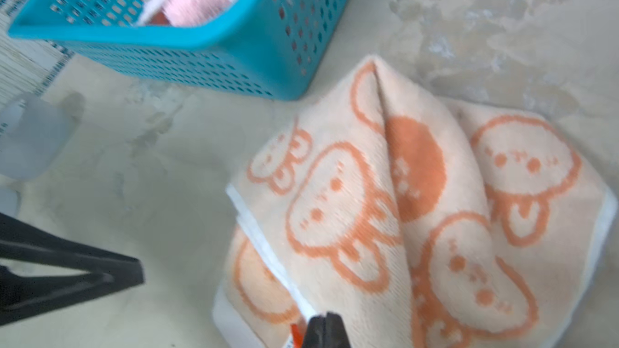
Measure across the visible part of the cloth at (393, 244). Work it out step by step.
True size ≈ 18.1 cm
Edge pixels: (240, 174), (567, 324)
Apparent size = √((567 - 240)² + (324 - 174)²) = 360 px
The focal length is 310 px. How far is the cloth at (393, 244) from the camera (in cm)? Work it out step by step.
Distance from the camera = focal length × true size / apparent size = 310 × 18.1 / 360 = 15.6 cm
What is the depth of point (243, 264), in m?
0.177
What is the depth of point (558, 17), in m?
0.196
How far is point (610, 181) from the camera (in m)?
0.153
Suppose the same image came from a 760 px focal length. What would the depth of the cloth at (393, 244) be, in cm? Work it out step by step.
Distance from the camera = focal length × true size / apparent size = 760 × 18.1 / 360 = 38.2 cm
